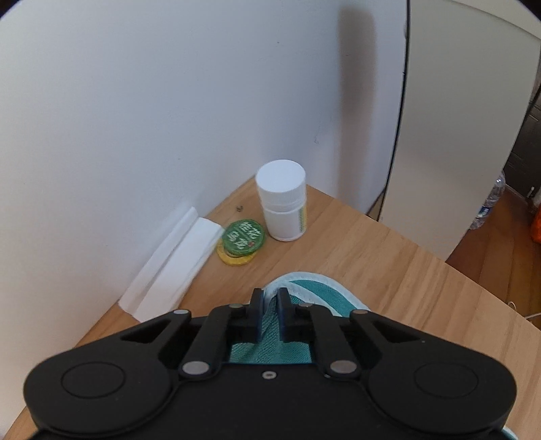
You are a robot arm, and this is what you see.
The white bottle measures 3.9 centimetres across.
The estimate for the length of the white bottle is 7.5 centimetres.
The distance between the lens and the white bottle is 20.7 centimetres.
